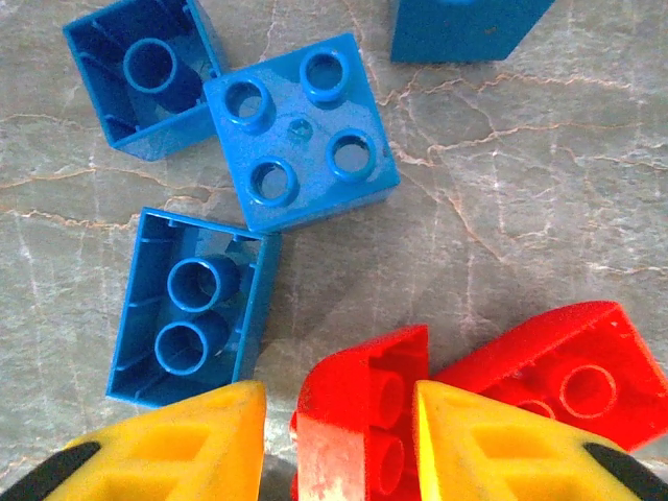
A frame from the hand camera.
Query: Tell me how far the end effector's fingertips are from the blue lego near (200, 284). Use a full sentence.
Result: The gap between the jaw tips and the blue lego near (200, 284) is about 0.05 m.
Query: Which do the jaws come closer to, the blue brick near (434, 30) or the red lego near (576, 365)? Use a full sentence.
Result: Between the blue brick near (434, 30) and the red lego near (576, 365), the end effector is closest to the red lego.
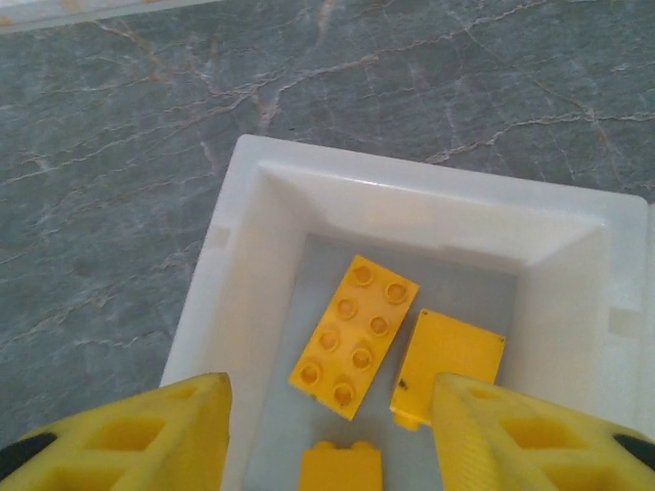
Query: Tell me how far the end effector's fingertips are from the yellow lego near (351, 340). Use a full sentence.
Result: The gap between the jaw tips and the yellow lego near (351, 340) is about 0.08 m.
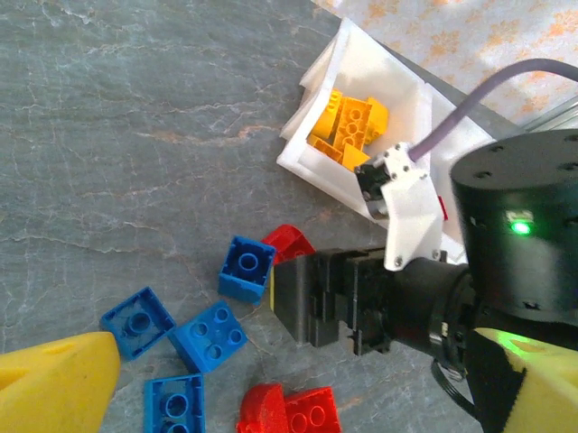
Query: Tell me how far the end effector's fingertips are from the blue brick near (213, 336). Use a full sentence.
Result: The gap between the jaw tips and the blue brick near (213, 336) is about 0.14 m.
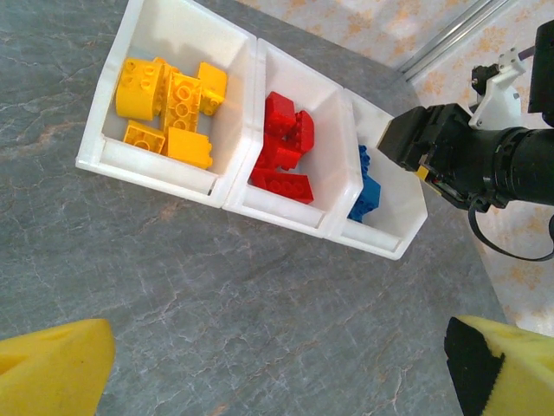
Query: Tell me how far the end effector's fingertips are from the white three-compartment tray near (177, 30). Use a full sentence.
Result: The gap between the jaw tips and the white three-compartment tray is about 0.34 m.
